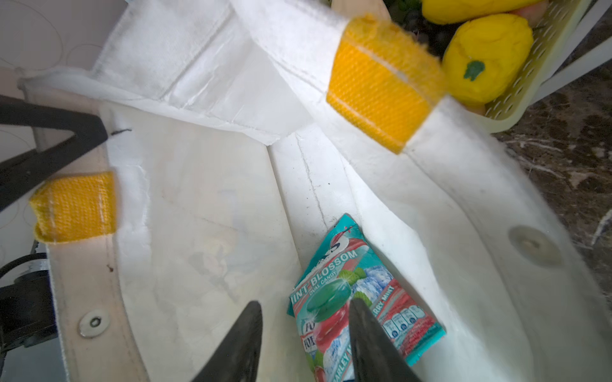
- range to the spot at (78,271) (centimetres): 13.1
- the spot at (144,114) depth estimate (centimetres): 15.3
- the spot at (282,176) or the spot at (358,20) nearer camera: spot at (358,20)
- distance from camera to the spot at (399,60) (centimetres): 6.2
